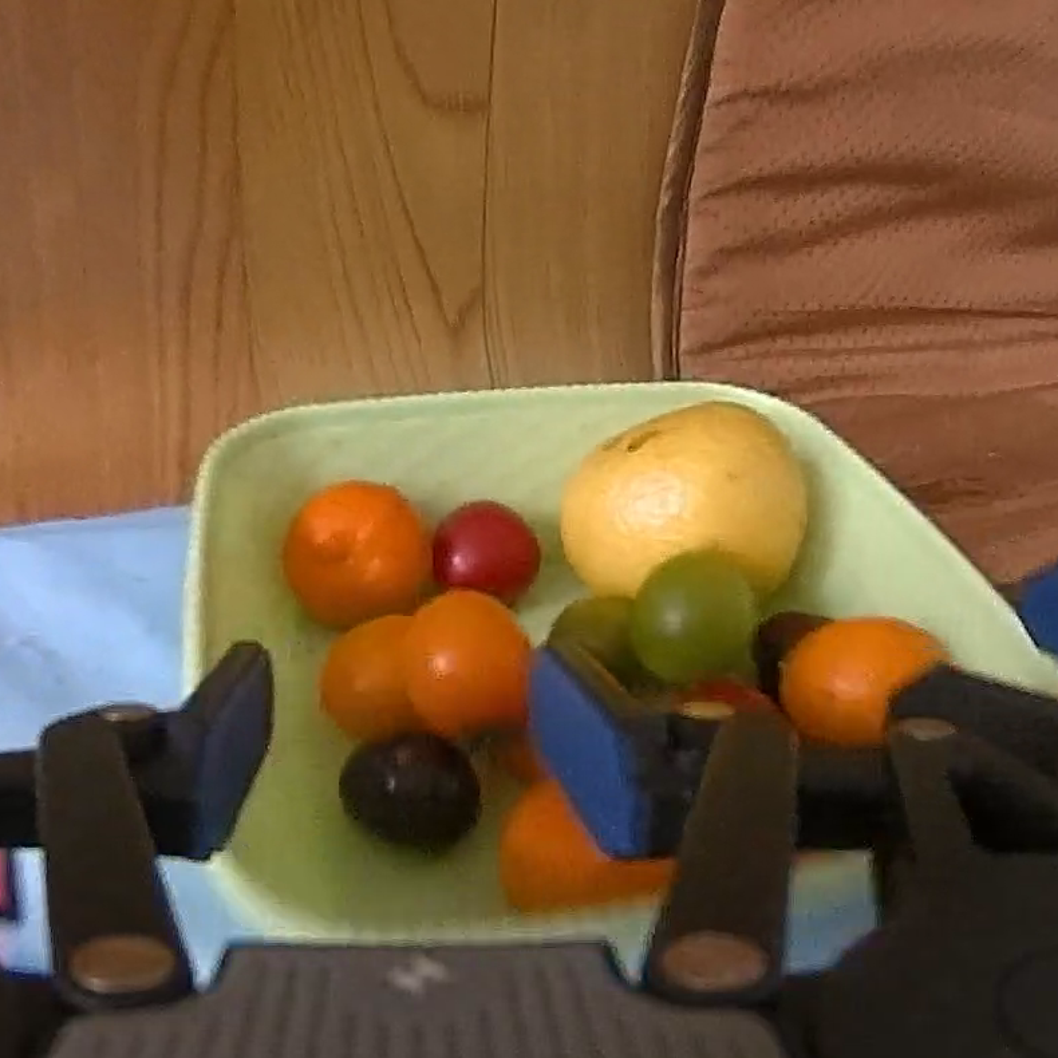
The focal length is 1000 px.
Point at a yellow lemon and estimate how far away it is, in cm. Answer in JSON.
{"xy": [709, 476], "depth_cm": 23.2}
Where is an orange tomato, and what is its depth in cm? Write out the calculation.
Pixel: (359, 543)
Edge pixels: (284, 572), (427, 531)
Apparent span = sqrt((427 - 284)**2 + (572 - 531)**2) = 149 px
True span ~ 3.8 cm
Distance from the camera = focal length * true span / apparent span = 1000 * 3.8 / 149 = 25.5 cm
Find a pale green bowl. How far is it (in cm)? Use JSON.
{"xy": [910, 561], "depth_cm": 22.3}
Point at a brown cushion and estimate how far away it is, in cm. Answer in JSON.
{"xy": [946, 119], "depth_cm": 36.2}
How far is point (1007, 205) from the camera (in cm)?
39.5
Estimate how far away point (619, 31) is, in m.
0.330
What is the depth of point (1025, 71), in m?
0.361
